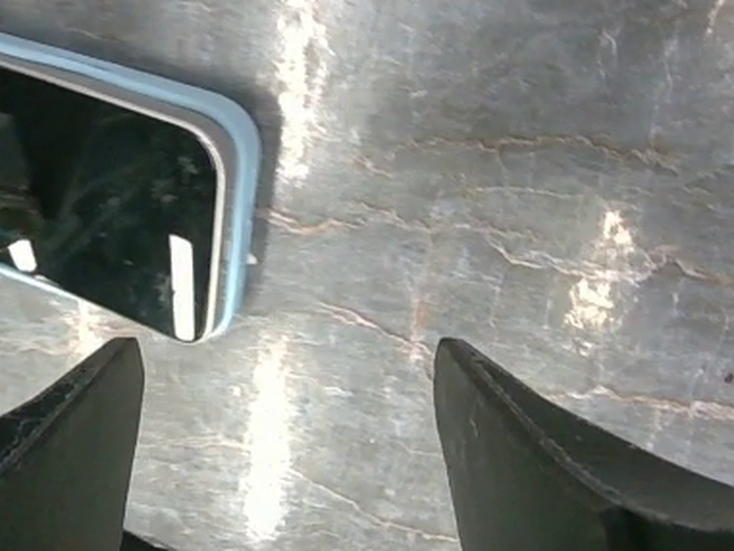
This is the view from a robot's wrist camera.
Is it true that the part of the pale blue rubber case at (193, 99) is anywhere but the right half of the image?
Yes
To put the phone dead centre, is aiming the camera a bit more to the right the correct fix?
No
